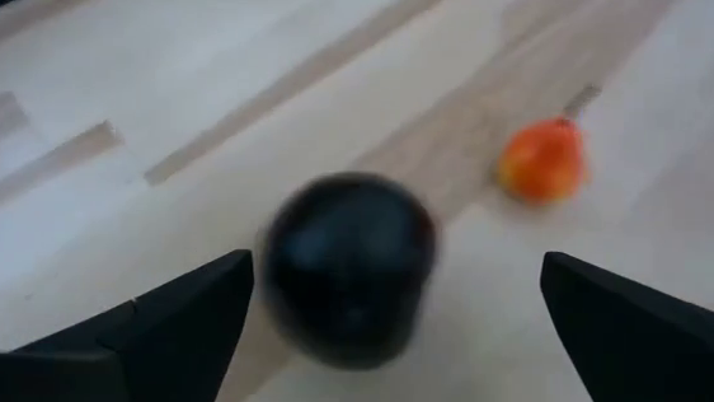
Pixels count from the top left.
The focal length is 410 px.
> how far is it the surface at (413, 263) to the surface at (554, 238)
8.4 cm.
> Estimate how far from the lens the surface at (696, 130) is.
18.7 cm.
> What is the distance between the camera and the surface at (413, 263)?
11.0 cm.
